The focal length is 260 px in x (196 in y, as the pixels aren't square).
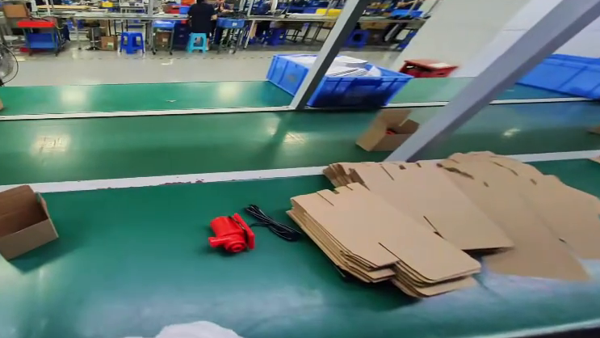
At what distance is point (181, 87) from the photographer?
14.919 ft

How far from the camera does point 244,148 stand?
997 millimetres

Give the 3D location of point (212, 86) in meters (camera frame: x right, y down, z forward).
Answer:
(-1.699, -2.579, 5.973)

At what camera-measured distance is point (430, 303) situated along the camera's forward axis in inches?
24.31

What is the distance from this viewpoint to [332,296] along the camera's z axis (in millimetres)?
548

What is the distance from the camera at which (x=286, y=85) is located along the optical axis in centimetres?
135.9

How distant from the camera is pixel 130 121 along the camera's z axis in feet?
2.630

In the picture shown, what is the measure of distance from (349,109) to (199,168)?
0.811 meters

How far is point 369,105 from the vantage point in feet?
4.827

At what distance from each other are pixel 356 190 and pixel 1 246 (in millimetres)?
669

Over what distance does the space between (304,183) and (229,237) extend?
312mm

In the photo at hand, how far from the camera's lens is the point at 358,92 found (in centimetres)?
134.1

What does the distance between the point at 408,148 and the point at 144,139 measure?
75.4cm

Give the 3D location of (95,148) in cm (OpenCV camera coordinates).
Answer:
(-69.0, -7.7, 77.7)

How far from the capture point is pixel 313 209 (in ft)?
1.937

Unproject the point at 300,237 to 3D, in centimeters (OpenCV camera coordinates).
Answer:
(-0.3, 17.2, 59.6)
